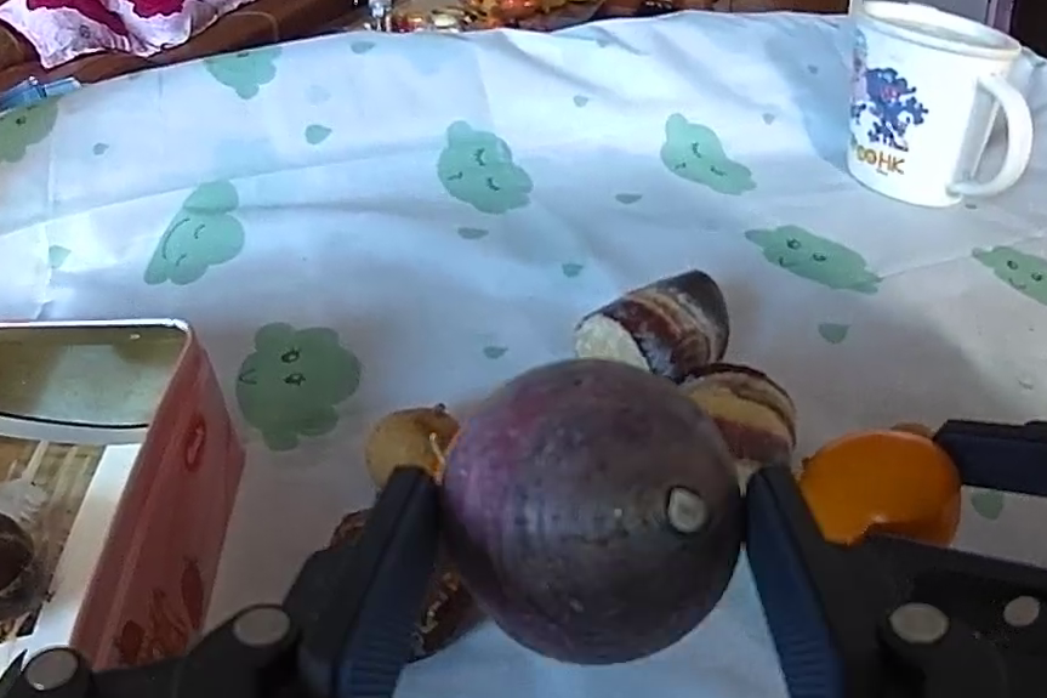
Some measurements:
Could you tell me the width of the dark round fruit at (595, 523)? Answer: about 1.8in
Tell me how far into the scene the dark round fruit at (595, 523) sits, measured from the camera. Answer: about 3.9in
